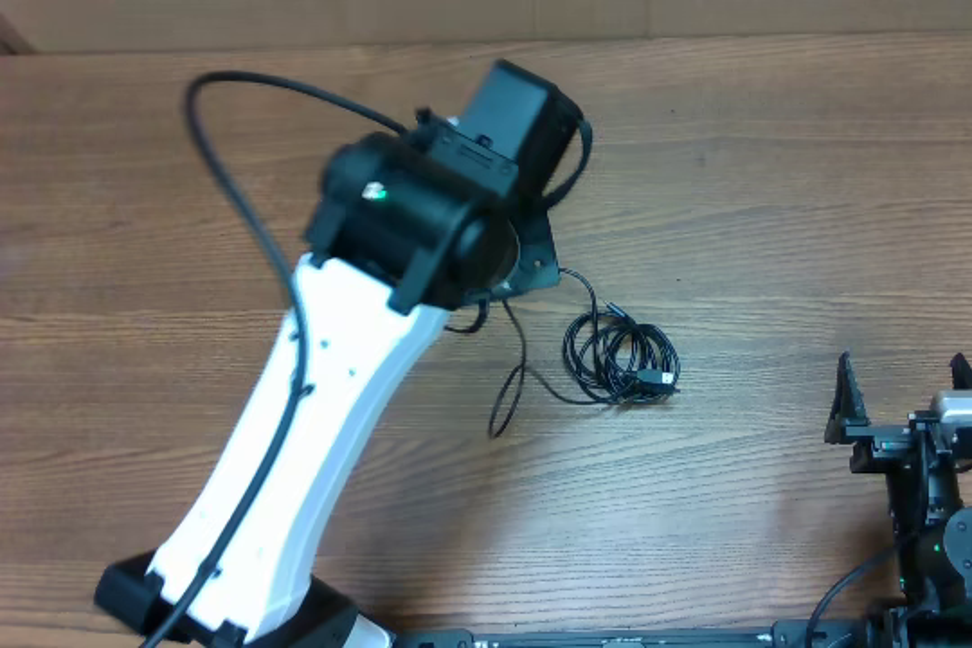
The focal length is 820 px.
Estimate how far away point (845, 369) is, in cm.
73.7
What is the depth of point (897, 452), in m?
0.684
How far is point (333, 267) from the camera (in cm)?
37.8
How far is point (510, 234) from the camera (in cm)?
41.7
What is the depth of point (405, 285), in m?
0.370
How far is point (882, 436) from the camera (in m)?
0.689
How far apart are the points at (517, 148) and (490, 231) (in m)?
0.066
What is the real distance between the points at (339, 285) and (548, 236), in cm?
20.3
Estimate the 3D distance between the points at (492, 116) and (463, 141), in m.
0.020
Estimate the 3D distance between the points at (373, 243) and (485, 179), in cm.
8.1
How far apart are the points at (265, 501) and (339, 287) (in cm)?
10.5
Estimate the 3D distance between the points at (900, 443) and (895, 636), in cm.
15.2
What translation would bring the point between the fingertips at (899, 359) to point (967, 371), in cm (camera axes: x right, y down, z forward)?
5.0, 1.0, -2.6
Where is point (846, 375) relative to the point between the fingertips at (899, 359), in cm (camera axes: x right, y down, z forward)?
-5.3, 1.4, -1.8
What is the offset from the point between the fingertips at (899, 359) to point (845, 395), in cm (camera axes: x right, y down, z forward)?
-6.0, 3.0, -3.3
